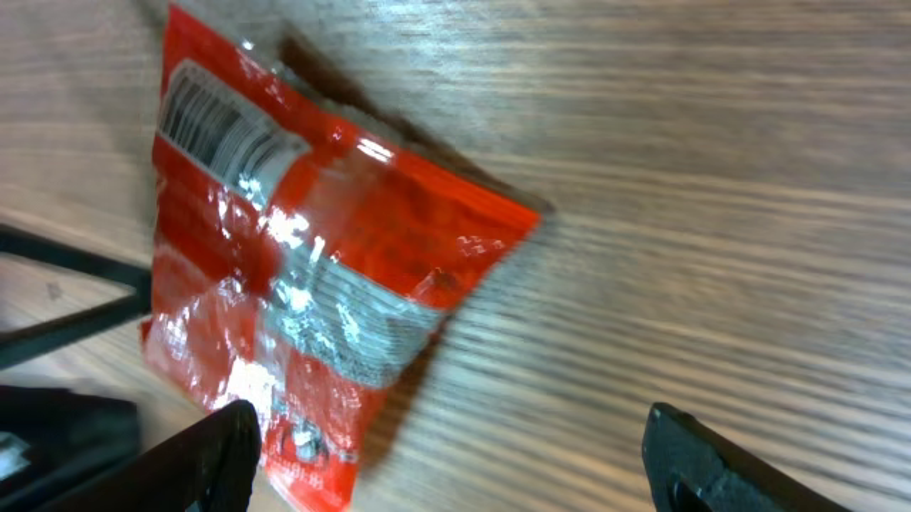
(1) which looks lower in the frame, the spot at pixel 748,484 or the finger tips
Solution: the spot at pixel 748,484
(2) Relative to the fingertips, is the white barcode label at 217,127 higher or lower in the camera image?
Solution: higher
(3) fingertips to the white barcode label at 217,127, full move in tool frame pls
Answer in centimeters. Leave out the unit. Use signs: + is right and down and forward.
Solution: -6.2, -5.1, 5.3
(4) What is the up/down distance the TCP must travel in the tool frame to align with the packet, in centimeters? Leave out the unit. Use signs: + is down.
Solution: -2.6
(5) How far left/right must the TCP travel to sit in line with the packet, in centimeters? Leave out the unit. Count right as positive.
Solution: -3.0
